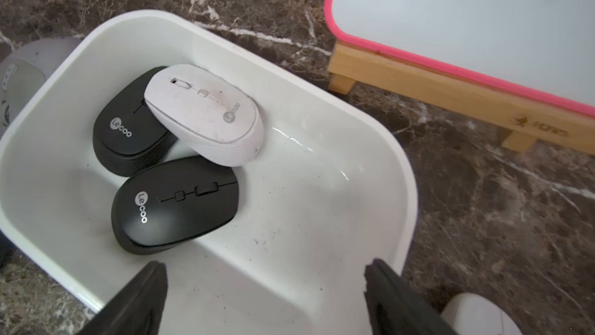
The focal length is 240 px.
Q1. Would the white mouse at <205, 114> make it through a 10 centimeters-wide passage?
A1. Yep.

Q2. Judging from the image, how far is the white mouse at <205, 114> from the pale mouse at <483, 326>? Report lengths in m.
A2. 0.231 meters.

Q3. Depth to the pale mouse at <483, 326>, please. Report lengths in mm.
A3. 162 millimeters.

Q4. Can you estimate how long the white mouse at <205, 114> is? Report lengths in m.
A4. 0.100 meters.

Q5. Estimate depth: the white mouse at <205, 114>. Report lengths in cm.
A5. 18.1 centimeters.

